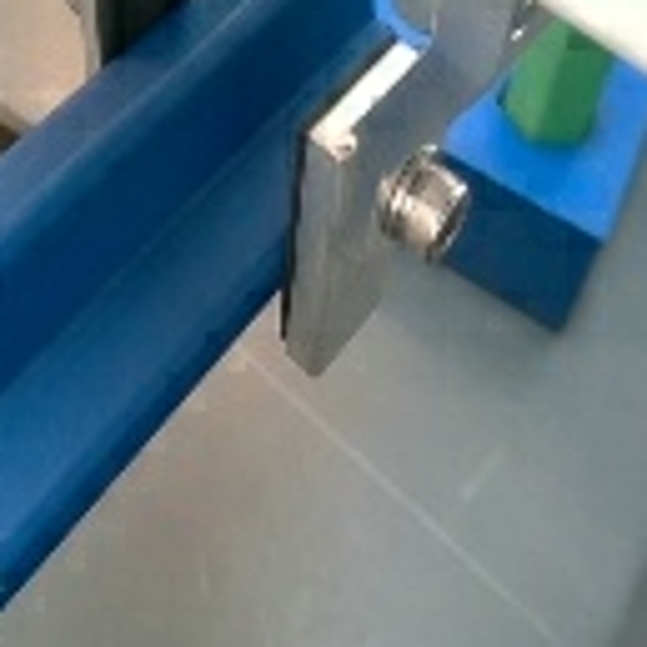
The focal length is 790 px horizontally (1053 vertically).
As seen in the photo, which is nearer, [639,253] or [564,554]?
[564,554]

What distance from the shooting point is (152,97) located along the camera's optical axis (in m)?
0.118

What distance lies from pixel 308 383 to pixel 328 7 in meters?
0.227

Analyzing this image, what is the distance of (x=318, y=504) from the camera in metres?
0.330

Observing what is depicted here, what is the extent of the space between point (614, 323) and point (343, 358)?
13.0 centimetres

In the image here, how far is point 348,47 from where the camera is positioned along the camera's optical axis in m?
0.145

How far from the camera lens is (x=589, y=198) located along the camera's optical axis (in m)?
0.360

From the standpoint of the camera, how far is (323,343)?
4.91 inches

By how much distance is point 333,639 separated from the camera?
0.999 feet

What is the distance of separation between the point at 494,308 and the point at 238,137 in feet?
0.909

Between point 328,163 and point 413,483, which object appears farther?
point 413,483

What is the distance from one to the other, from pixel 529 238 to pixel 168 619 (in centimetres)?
20.1

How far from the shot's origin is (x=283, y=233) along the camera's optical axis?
123 millimetres

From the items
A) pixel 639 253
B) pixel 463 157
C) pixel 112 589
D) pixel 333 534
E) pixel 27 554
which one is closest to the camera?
pixel 27 554

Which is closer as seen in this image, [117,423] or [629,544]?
[117,423]

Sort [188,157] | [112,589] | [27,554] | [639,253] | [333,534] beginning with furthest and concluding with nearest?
1. [639,253]
2. [333,534]
3. [112,589]
4. [188,157]
5. [27,554]

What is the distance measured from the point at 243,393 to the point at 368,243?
0.239 metres

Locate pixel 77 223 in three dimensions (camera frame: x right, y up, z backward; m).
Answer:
(-0.035, 0.011, -0.109)

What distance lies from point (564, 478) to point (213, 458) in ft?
0.491

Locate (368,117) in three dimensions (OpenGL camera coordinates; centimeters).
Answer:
(0.6, 2.1, -10.8)

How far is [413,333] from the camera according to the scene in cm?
37.8

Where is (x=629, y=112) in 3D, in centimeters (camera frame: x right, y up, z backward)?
(13.7, 7.2, -38.8)

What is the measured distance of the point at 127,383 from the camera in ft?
0.348
